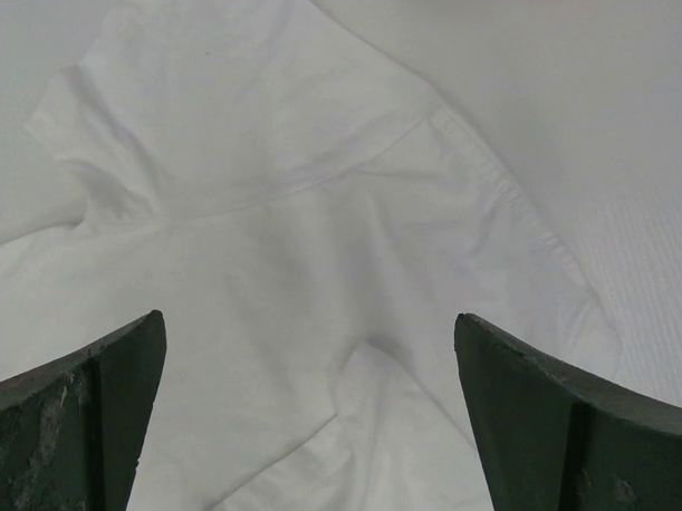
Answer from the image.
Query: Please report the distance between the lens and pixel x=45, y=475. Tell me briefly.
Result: About 8.1 centimeters.
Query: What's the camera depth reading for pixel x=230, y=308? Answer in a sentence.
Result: I'd say 26.9 centimeters.
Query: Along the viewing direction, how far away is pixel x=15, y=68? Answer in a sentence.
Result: It's roughly 28.5 centimeters from the lens.
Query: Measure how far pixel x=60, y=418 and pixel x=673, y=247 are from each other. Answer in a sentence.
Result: That's roughly 27.9 centimeters.
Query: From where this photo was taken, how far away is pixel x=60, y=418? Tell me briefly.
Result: 8.5 centimeters.
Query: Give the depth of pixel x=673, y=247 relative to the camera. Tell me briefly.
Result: Roughly 25.1 centimeters.
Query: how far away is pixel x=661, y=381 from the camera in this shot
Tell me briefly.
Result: 25.0 centimeters from the camera.
